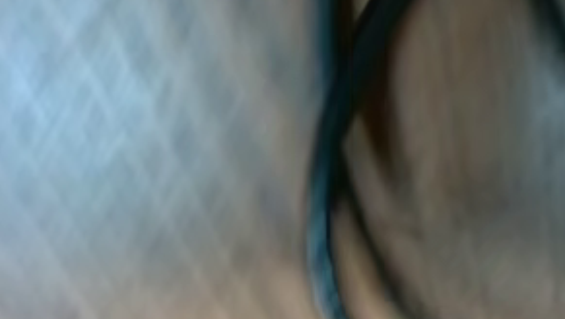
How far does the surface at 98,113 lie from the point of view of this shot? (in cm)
10.9
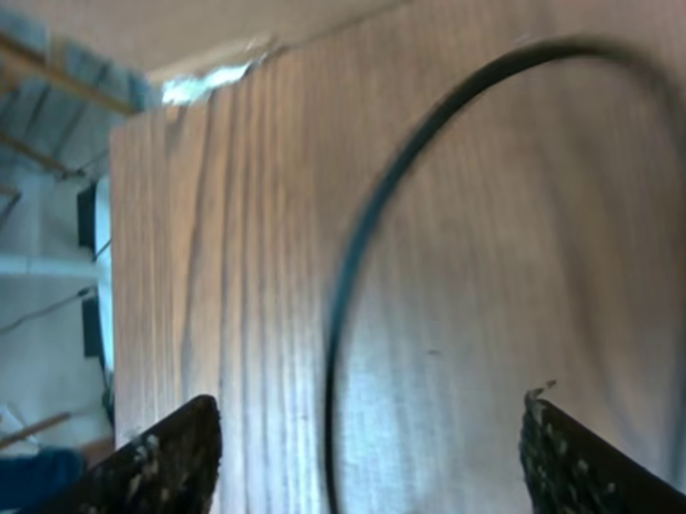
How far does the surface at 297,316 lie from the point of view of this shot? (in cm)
21.9
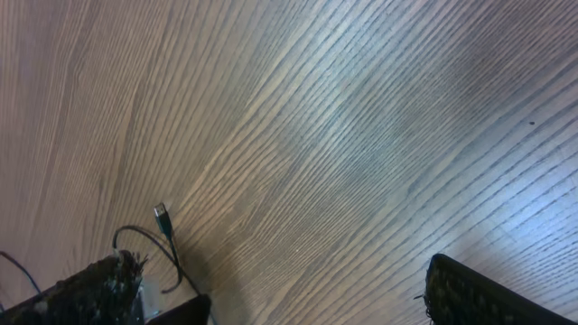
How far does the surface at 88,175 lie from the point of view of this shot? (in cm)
42.3
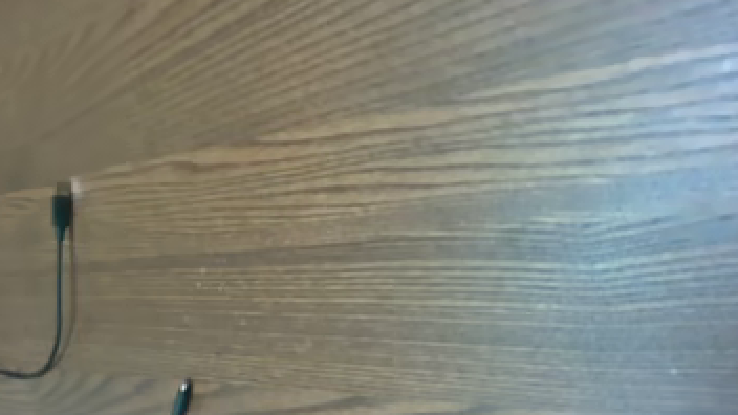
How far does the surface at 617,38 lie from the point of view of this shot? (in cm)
33.8
